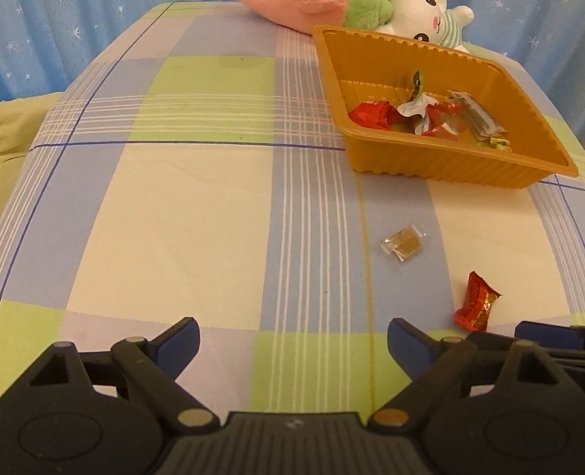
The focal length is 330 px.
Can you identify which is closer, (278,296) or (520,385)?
(520,385)

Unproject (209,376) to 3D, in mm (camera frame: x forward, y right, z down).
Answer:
(196, -53, 88)

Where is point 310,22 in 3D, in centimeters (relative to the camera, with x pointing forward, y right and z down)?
(40.8, 2.6, -30.8)

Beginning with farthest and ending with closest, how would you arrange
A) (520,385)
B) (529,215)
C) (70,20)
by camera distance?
(70,20)
(529,215)
(520,385)

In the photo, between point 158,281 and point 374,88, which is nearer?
point 158,281

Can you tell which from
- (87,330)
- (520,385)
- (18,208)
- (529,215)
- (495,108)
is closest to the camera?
(520,385)

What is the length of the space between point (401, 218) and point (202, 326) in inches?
7.25

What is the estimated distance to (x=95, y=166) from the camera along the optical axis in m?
0.279

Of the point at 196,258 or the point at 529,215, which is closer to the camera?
the point at 196,258

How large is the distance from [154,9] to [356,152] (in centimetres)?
55.8

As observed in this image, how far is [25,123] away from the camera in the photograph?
0.629m

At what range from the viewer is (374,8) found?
0.377 meters

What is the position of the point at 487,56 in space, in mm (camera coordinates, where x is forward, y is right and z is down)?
(531, 403, -378)

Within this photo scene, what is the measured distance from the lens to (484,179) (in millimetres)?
296

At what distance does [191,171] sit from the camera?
284mm

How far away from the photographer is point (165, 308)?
21.8 cm

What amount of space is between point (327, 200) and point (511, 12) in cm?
69.3

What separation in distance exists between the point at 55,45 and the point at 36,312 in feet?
2.664

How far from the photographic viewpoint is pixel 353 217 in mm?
274

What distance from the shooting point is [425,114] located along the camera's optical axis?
315mm

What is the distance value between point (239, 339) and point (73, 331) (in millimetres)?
125

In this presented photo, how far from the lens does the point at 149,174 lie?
278 millimetres

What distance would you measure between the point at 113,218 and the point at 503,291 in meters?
0.340
